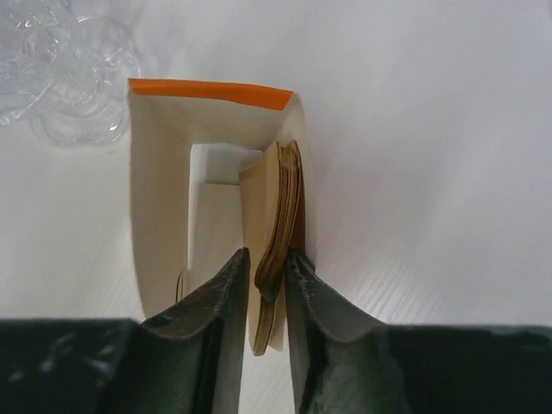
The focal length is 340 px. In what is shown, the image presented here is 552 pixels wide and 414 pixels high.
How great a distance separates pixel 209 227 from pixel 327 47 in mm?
148

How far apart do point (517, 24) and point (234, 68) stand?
0.613ft

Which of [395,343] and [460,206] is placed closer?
[395,343]

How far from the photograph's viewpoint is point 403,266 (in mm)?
222

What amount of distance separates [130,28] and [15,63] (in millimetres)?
96

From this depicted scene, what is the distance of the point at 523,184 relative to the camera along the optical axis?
214 mm

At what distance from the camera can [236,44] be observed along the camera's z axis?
23.6 cm

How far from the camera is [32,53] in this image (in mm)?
255

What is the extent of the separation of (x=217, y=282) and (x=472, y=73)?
0.709 ft

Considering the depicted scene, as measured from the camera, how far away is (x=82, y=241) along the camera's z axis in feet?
0.815

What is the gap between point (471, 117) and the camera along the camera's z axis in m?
0.218

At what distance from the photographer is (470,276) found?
217 mm

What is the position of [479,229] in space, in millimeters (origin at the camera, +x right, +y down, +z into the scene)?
(131, 13, 216)

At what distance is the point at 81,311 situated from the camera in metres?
0.248

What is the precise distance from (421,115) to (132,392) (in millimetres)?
234

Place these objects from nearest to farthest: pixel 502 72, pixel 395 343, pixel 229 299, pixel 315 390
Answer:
pixel 395 343
pixel 315 390
pixel 229 299
pixel 502 72

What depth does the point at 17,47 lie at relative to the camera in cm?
25.6

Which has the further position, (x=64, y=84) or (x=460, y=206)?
(x=64, y=84)

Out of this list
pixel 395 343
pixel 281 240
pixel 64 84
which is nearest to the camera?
pixel 395 343

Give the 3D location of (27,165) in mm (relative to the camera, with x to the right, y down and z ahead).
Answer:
(-190, -34, 254)

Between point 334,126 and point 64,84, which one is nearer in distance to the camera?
point 334,126

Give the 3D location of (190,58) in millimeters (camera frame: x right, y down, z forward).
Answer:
(-61, -109, 240)

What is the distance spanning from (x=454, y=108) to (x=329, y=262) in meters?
0.130
